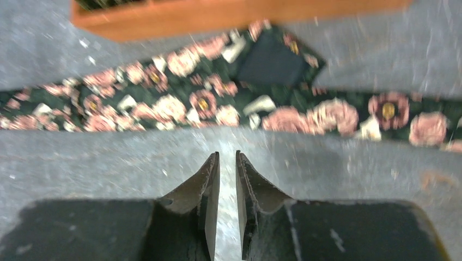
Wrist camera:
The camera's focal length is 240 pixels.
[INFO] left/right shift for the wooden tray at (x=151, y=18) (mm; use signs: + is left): +61
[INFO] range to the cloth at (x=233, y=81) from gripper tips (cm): 7
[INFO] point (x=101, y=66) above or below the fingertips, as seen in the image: above
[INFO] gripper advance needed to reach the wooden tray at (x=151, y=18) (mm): 106
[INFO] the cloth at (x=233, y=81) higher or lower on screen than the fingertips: higher
